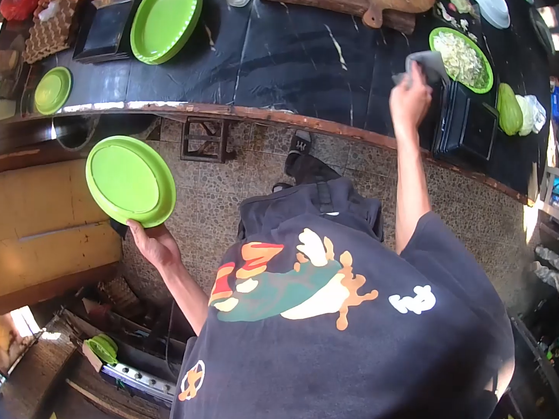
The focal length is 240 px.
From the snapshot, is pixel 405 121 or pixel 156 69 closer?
pixel 405 121

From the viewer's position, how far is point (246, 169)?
134.4cm

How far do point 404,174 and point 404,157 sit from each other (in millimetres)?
30

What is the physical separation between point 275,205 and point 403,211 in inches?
9.70

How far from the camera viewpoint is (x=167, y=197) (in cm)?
41.4

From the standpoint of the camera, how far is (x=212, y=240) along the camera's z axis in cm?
151.3

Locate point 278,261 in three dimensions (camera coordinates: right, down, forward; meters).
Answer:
(-0.001, 0.073, 0.325)

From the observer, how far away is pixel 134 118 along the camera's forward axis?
1.239 meters

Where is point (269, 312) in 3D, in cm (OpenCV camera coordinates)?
(-1.0, 11.6, 24.6)

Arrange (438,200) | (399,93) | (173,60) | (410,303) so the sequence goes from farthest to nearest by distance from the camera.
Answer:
(438,200) → (173,60) → (399,93) → (410,303)

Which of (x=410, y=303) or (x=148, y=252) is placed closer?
(x=410, y=303)

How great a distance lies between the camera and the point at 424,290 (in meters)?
0.199

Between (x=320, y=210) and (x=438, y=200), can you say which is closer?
(x=320, y=210)

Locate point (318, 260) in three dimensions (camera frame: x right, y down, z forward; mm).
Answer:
(52, 67, 306)

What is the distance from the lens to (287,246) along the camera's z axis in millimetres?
355

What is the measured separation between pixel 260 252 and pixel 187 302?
19.2cm

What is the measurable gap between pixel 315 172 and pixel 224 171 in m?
0.859

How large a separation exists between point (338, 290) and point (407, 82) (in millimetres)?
402

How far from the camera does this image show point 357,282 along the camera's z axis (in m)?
0.239

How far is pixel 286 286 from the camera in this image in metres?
0.271

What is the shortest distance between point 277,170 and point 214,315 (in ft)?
3.702

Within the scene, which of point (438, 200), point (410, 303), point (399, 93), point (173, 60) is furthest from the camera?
point (438, 200)

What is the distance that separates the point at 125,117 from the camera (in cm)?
123.3
